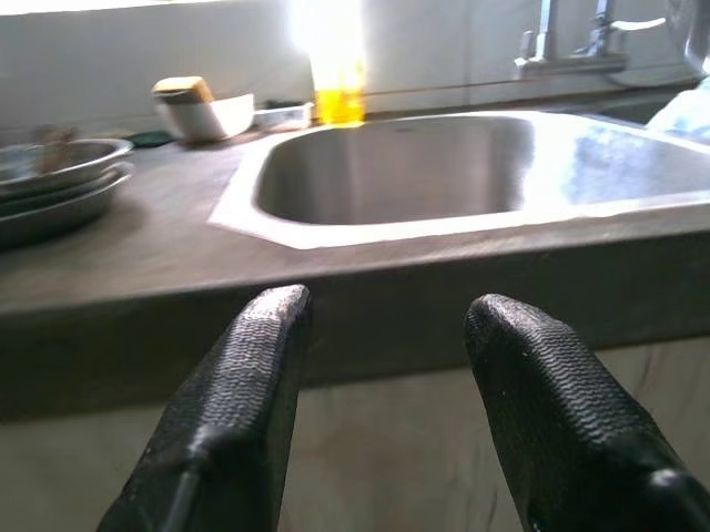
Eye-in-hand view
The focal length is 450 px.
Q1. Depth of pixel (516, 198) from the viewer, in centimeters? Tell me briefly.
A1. The camera is separated from pixel (516, 198) by 70.3 cm.

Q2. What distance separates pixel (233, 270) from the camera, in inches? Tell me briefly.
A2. Relative to the camera, pixel (233, 270) sits at a depth of 9.9 in.

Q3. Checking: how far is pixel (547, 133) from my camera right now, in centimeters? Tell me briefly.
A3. Pixel (547, 133) is at a depth of 64.2 cm.

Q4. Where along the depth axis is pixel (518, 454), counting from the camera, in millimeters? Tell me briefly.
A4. Pixel (518, 454) has a depth from the camera of 77 mm.

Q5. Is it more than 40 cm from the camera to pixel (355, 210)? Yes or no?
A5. Yes.

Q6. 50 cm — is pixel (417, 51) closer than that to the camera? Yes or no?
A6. No.

